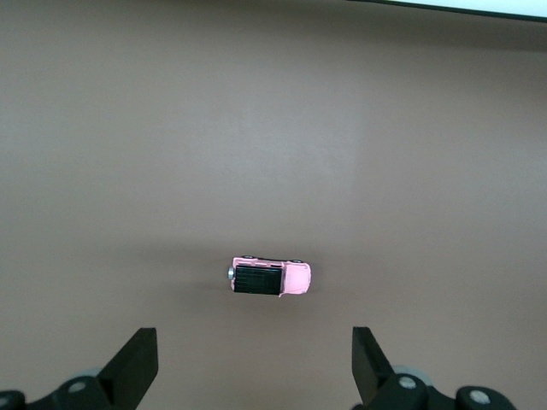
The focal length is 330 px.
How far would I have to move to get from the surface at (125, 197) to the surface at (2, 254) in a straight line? 21.3 centimeters.
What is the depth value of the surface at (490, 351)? 58.8 centimeters.
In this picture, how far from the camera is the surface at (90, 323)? 53.8 centimeters.
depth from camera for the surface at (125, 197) 53.0 centimeters.
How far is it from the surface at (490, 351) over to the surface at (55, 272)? 75.8 centimeters.
